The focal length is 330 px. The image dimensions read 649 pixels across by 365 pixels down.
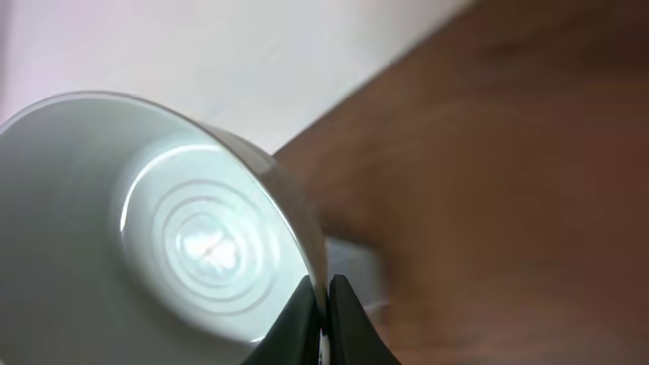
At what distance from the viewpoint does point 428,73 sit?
380mm

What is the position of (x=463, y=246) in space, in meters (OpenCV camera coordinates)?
(0.137, 0.063, 0.317)

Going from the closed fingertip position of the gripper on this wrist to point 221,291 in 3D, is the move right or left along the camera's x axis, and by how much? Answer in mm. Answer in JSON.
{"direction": "left", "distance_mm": 46}

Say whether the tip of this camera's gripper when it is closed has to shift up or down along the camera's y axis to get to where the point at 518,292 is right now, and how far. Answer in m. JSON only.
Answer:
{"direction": "down", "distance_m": 0.060}

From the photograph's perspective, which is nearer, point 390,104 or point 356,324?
point 356,324

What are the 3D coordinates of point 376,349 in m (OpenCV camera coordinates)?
(0.010, 0.030, 0.059)

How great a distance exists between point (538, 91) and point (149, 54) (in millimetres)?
376

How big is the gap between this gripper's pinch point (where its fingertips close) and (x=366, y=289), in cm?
31.3

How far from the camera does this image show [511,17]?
32.2 centimetres

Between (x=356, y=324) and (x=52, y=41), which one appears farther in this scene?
(x=52, y=41)

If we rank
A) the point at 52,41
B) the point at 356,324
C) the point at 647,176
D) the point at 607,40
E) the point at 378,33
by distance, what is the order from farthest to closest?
the point at 378,33 → the point at 52,41 → the point at 607,40 → the point at 647,176 → the point at 356,324

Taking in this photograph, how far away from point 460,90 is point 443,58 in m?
0.048

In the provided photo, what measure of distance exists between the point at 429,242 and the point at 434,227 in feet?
0.055

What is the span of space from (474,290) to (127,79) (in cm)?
41.3

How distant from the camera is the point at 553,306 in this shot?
0.258 meters

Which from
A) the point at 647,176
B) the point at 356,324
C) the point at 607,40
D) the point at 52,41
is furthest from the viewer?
the point at 52,41

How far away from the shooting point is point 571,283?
0.253 m

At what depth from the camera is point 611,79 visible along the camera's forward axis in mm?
257

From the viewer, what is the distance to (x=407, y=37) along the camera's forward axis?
1.313 feet

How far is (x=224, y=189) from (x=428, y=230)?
0.857 ft

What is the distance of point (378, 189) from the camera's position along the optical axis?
0.403m

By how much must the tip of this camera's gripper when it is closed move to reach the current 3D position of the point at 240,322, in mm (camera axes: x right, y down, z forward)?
(-37, 30, 56)

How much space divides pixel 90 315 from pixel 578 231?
324mm

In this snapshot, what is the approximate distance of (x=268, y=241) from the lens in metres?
0.144

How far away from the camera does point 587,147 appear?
260 millimetres

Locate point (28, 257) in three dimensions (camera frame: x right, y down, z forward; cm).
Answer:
(-12.3, 3.2, 13.7)

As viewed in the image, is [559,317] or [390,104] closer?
[559,317]
